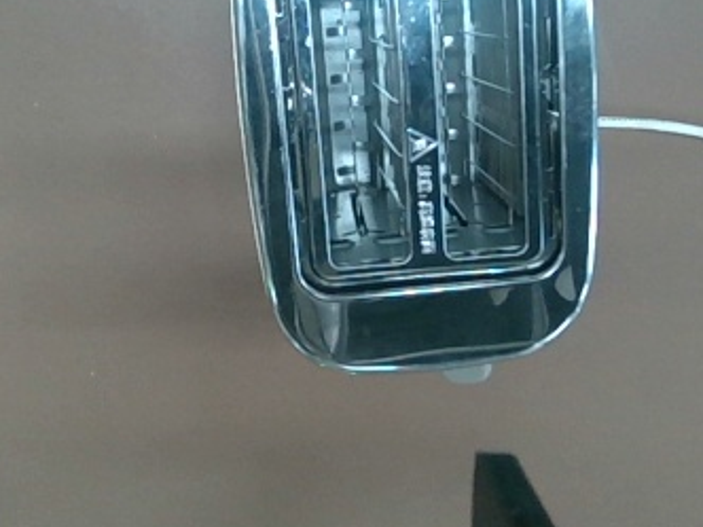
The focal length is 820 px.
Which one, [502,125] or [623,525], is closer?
[502,125]

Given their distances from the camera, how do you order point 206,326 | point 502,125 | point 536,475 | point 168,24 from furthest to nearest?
point 536,475, point 206,326, point 168,24, point 502,125

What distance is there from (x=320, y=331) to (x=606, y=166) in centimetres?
27.1

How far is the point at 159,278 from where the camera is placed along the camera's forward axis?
0.555m

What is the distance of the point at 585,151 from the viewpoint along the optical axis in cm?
36.6

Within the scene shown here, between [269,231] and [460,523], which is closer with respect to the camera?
[269,231]

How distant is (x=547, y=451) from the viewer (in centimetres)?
61.2

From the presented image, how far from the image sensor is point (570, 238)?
37.7 centimetres

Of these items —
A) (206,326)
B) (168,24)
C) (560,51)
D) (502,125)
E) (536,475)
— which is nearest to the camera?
(560,51)

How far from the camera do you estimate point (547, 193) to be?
1.232 feet

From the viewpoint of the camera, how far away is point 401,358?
0.386 meters

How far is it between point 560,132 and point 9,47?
35.2 cm

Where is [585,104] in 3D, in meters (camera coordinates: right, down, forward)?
(0.102, -0.070, 0.360)

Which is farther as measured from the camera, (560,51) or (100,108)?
(100,108)

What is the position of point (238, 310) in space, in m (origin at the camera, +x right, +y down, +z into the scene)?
(-0.078, 0.031, 0.566)

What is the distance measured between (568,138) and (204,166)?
0.258 m

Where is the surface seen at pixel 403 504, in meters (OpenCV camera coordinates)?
(0.036, 0.172, 0.616)

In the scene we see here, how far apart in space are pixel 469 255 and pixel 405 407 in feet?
0.783

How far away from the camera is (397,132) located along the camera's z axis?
0.365 metres

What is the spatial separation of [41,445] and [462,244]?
36.5cm

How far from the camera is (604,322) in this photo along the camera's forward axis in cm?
58.6

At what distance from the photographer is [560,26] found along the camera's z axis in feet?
1.138

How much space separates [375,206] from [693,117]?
0.787 feet
